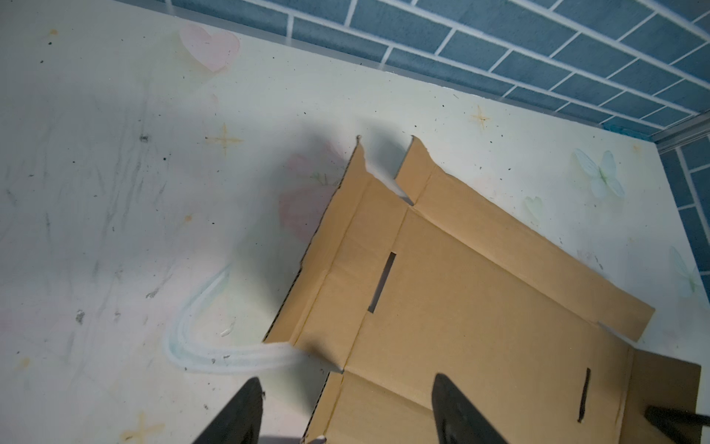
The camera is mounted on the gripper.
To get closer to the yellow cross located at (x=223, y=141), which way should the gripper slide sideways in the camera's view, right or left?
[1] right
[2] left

[2]

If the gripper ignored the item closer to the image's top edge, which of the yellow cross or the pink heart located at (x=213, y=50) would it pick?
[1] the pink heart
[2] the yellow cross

[2]

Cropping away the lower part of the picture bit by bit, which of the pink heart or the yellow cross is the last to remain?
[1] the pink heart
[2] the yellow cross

[1]

